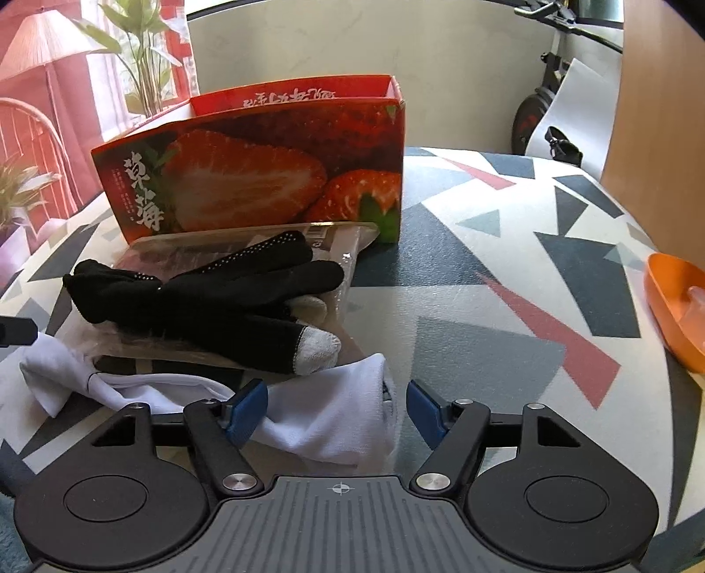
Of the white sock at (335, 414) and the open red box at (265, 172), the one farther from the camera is the open red box.
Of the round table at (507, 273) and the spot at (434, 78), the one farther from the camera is the spot at (434, 78).
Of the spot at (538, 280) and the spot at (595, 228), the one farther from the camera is the spot at (595, 228).
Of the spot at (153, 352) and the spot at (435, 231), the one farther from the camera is the spot at (435, 231).
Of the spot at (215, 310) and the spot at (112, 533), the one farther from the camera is the spot at (215, 310).
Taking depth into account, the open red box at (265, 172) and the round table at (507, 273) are 21.6 centimeters apart.
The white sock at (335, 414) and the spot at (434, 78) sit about 168.7 centimeters from each other.
